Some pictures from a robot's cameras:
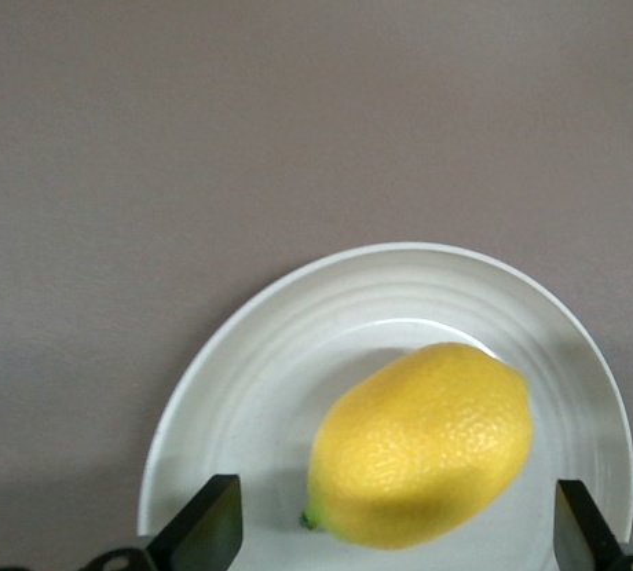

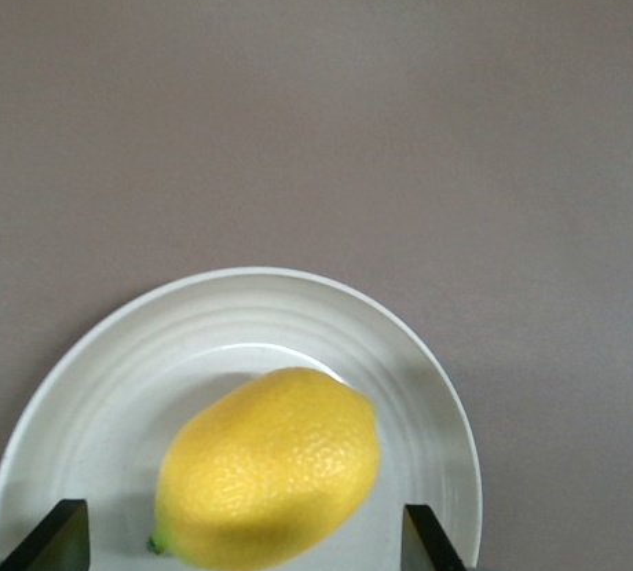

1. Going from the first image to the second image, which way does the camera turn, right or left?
Right
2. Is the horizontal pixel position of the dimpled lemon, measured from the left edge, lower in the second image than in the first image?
Yes
